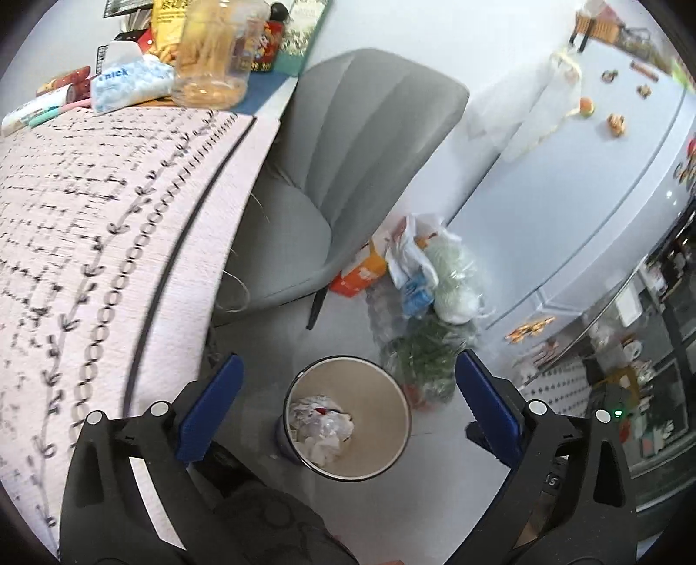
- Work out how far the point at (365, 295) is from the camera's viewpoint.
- I'd say 116.8 cm.
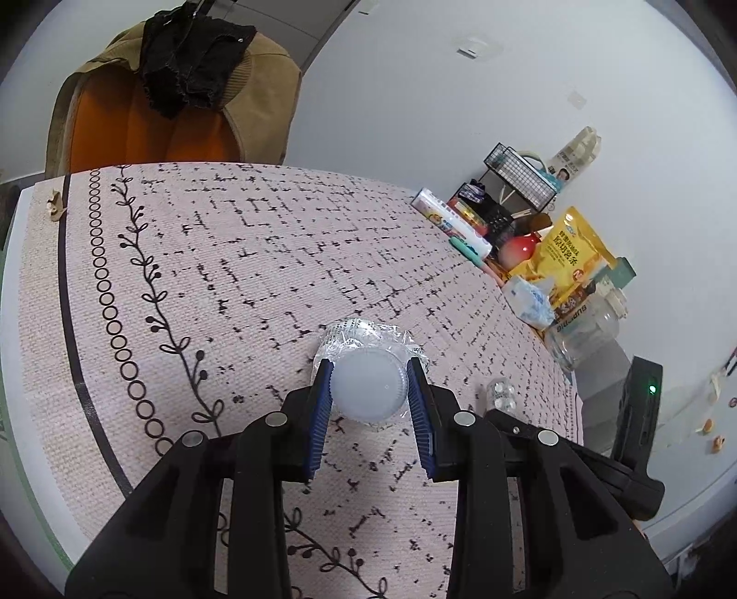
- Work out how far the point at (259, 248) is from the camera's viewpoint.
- I'd say 22.9 cm.
